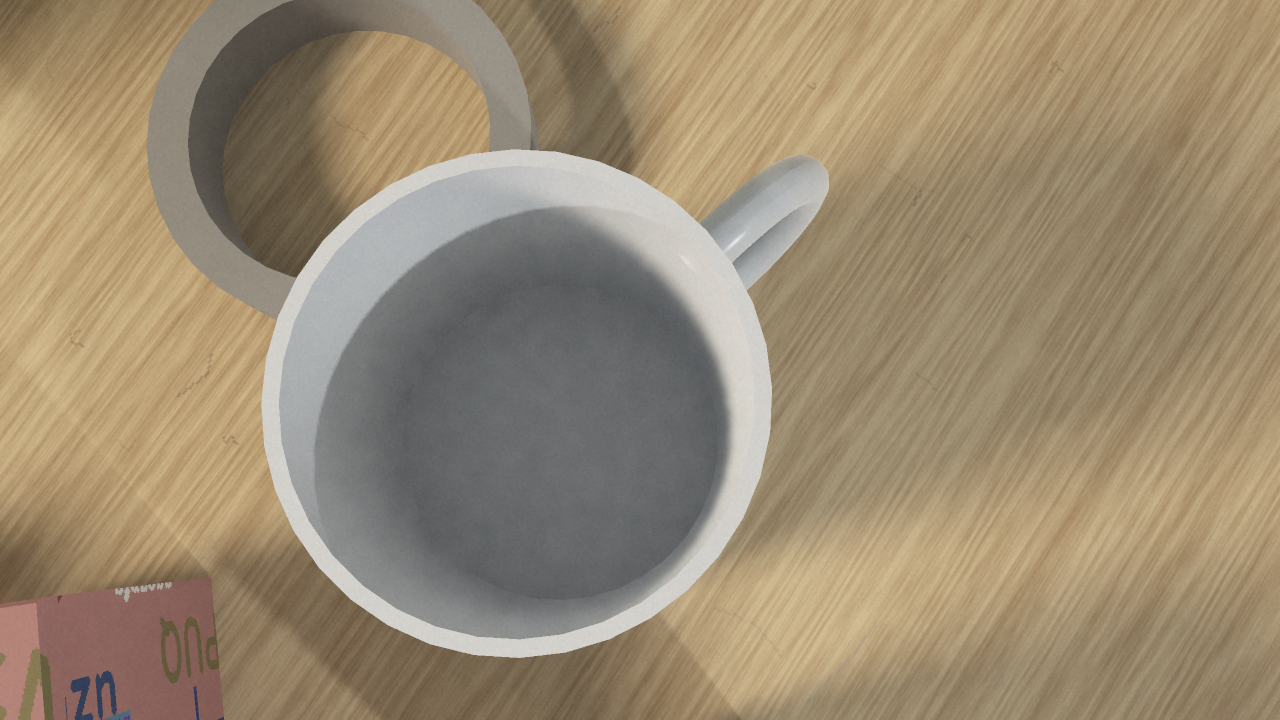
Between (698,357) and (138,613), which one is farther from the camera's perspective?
(698,357)

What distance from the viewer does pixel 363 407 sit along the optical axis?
0.843 feet

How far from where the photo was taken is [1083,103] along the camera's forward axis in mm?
316

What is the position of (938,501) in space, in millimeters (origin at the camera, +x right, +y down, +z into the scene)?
(78, 37, 301)

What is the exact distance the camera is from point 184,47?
295 mm

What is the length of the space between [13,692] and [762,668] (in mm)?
169

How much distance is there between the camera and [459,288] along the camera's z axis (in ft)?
0.91

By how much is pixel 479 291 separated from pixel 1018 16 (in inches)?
6.57

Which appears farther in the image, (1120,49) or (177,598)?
(1120,49)

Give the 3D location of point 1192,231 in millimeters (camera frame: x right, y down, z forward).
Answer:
(148, -34, 311)

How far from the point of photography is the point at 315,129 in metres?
0.32

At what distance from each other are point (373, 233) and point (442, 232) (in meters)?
0.02

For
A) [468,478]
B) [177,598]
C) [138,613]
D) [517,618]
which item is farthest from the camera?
[468,478]

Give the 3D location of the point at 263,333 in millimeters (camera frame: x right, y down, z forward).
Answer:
(-100, -7, 308)

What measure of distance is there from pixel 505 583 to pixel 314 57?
153mm

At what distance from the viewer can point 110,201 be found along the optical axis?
31.4cm

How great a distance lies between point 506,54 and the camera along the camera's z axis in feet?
0.96

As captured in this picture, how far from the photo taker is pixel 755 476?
7.74 inches

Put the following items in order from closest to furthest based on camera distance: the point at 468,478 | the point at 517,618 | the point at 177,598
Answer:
the point at 517,618 → the point at 177,598 → the point at 468,478

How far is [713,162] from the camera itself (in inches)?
12.38

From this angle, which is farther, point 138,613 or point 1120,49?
point 1120,49

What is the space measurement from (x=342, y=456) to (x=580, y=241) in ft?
0.23

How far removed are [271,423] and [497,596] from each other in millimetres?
93
